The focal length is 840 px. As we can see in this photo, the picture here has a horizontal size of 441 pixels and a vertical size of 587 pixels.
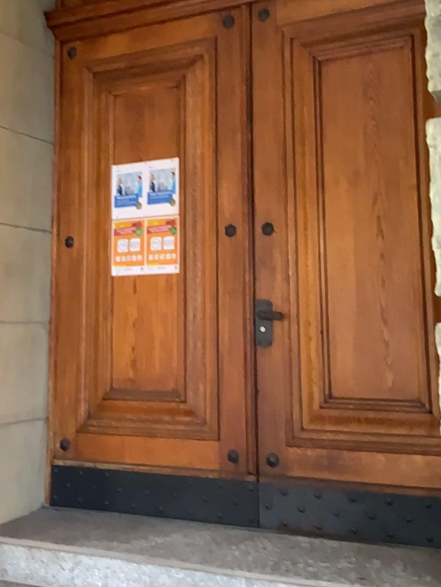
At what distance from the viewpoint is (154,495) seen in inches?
169

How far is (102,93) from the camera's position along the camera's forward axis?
4.55 m

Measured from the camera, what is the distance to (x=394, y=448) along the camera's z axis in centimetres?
377

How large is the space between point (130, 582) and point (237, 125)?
2171mm

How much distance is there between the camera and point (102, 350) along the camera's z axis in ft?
14.7

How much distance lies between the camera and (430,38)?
2.09 metres

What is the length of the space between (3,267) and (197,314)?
102 cm

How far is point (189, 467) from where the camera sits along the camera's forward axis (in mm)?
4234

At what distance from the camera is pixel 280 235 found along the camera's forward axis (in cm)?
405

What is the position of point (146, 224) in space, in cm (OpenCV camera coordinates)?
(-39, -37, 437)

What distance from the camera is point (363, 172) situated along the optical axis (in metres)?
3.88

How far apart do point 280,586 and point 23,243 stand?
2.20 metres

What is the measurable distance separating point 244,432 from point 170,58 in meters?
1.97

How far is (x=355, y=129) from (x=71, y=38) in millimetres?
1791

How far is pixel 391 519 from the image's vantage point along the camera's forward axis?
374 centimetres

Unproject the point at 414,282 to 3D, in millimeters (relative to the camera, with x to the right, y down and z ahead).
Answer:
(855, -49, 3732)

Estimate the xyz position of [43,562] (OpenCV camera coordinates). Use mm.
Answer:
(-758, 1148, 3698)
